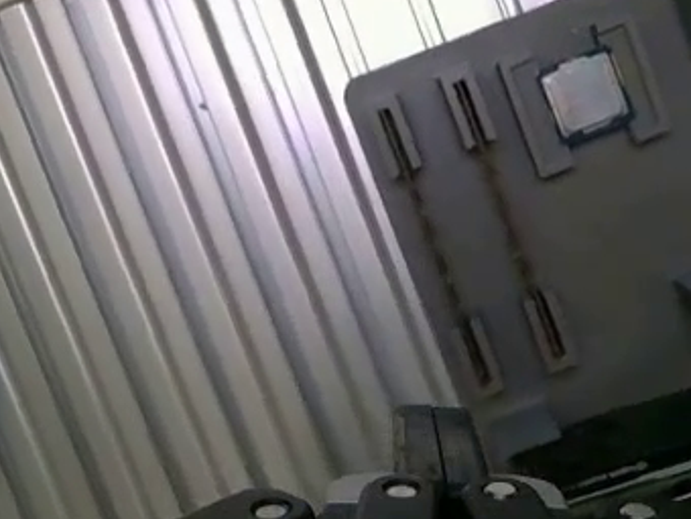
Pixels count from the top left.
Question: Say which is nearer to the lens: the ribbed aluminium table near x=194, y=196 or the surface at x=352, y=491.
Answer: The surface at x=352, y=491

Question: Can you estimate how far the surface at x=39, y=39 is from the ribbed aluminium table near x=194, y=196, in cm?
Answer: About 10.8cm

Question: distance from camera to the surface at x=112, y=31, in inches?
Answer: About 15.1in

